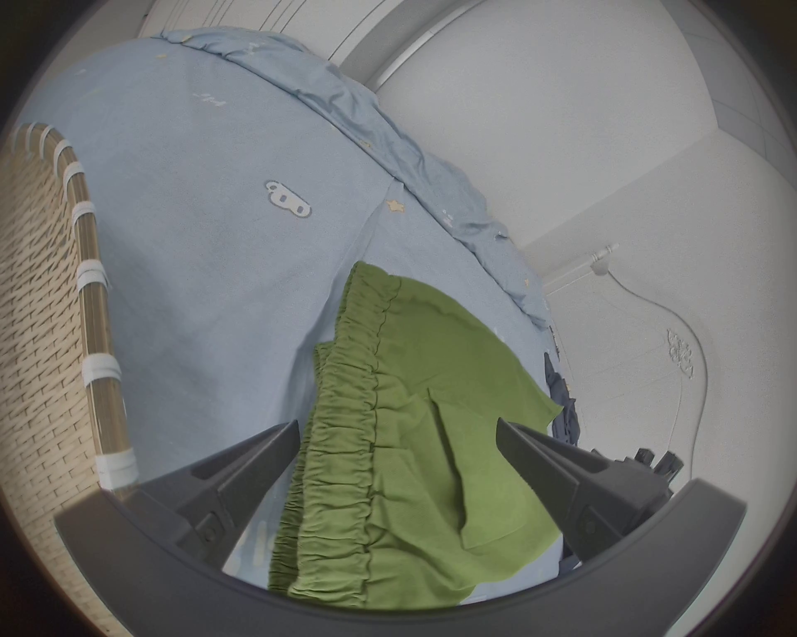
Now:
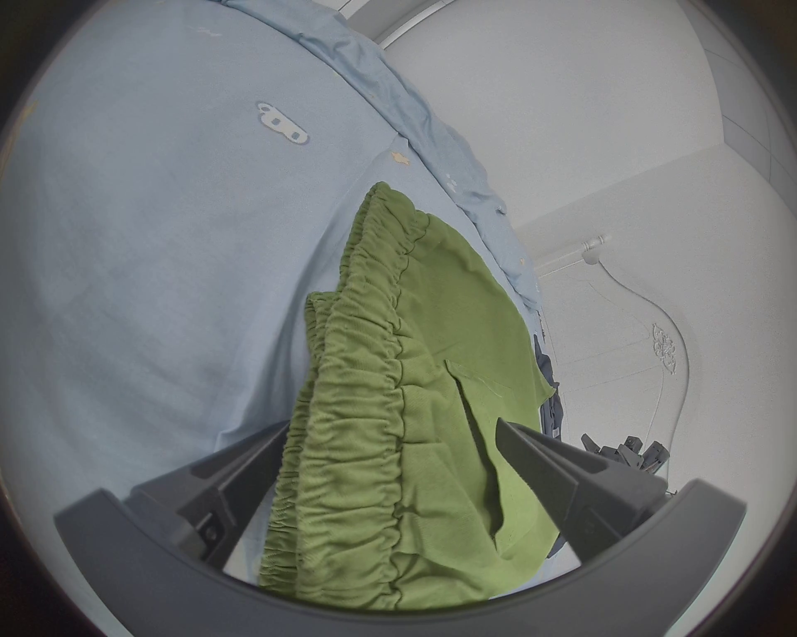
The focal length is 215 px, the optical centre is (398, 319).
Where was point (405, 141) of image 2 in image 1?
[401, 185]
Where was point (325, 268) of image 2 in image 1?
[329, 322]
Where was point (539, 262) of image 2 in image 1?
[549, 278]
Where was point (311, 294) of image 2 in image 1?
[317, 345]
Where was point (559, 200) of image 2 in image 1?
[564, 214]
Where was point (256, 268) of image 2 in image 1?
[279, 329]
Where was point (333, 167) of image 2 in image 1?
[333, 233]
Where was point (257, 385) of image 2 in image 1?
[282, 406]
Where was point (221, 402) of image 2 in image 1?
[259, 417]
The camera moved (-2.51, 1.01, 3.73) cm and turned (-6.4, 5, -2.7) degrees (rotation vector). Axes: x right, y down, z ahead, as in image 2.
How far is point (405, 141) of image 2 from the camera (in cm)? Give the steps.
In image 1: (401, 185)
Lens distortion: too large to triangulate
Depth ≈ 31.9 cm
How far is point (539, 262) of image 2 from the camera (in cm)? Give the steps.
In image 1: (549, 278)
Lens distortion: too large to triangulate
Depth ≈ 117.3 cm
